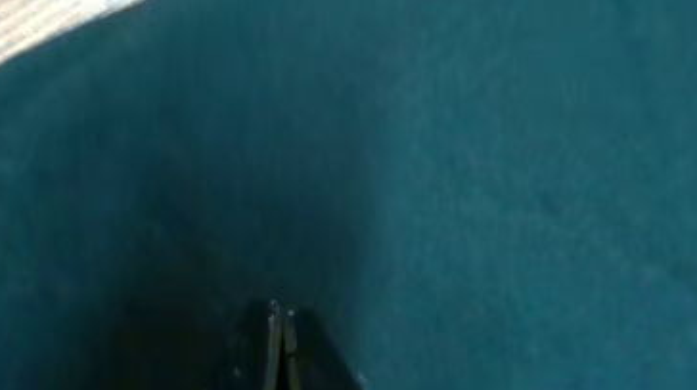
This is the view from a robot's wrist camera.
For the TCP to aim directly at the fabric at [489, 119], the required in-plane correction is 2 in to the right and 0 in up.
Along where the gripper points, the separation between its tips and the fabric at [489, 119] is 2 in.
